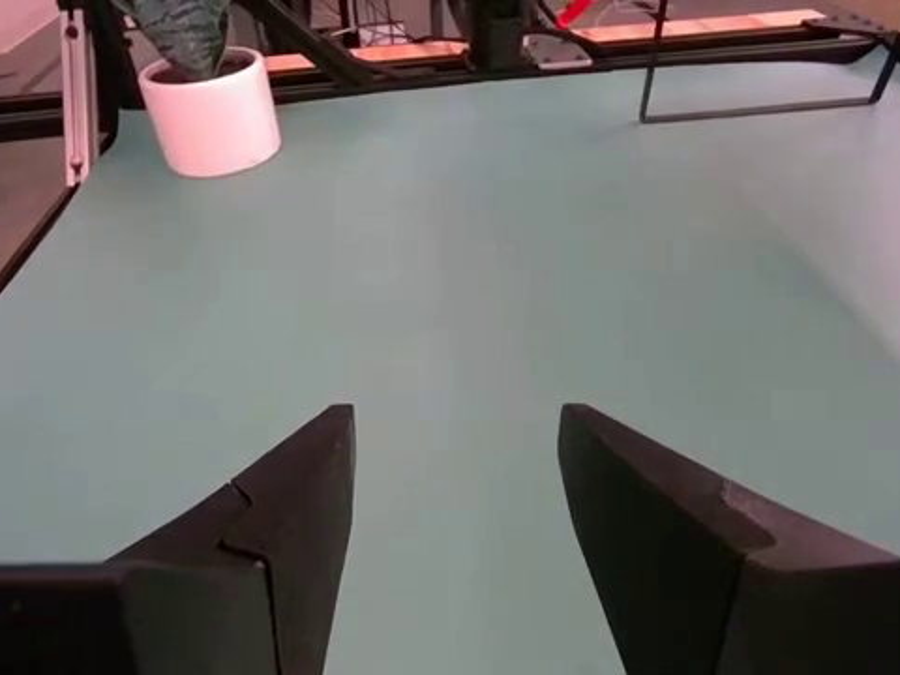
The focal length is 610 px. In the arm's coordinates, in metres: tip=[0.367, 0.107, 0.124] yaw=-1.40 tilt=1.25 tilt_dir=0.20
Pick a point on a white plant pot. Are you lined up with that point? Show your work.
White plant pot: at (216, 113)
Where the gripper would land if it went straight down: below the picture
Gap right in the picture ≈ -0.167 m
Gap up in the picture ≈ 0.391 m
Picture right, in the arm's axes = (cos(yaw), sin(yaw)) = (cos(-1.40), sin(-1.40)) = (0.170, -0.985)
Picture up, in the arm's axes = (-sin(yaw), cos(yaw)) = (0.985, 0.170)
Move = gap right × picture right + gap up × picture up = -0.167 × (0.170, -0.985) + 0.391 × (0.985, 0.170) = (0.357, 0.231) m
Goal = tip + move = (0.367, 0.107) + (0.357, 0.231) = (0.724, 0.338) m
Distance to move = √(0.357² + 0.231²) = 0.425 m
Lined up (within 0.02 m)? 0.425 ≥ 0.02, so no
